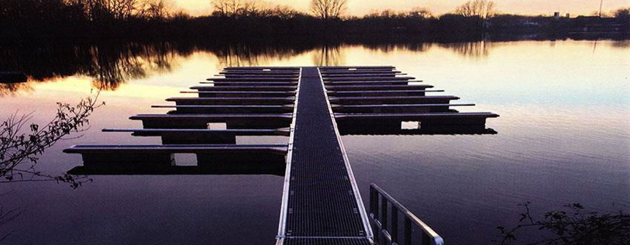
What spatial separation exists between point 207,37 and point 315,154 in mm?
64845

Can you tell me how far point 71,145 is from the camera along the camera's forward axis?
10.5 meters

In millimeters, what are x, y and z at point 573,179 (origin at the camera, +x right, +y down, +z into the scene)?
(5554, 1213, 8180)

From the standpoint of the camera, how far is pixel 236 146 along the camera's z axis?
8.97 m

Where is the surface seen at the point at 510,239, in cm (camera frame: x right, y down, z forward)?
(306, 183, 598)

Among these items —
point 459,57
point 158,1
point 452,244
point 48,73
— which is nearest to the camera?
point 452,244

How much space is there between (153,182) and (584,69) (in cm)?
2834

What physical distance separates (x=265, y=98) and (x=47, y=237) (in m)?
9.09

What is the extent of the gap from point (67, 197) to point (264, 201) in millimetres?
3934

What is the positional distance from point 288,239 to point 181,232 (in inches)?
98.3

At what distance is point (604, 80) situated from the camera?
21.0 metres

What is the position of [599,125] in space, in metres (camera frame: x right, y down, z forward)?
(9.17, 0.10, 12.30)

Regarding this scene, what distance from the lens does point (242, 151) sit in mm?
8727

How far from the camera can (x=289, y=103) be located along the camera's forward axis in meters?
14.3

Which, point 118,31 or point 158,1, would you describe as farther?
point 158,1

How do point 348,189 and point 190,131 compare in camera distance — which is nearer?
point 348,189

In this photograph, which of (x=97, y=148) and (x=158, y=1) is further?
(x=158, y=1)

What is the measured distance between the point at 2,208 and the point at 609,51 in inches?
1945

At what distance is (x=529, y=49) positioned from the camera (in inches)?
1766

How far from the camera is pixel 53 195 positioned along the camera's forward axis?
25.0ft

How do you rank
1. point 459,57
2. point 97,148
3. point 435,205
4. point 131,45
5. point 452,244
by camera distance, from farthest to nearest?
point 131,45 > point 459,57 > point 97,148 > point 435,205 > point 452,244

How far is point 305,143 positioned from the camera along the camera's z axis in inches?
328

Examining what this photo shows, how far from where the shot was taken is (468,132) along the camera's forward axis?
11672 millimetres
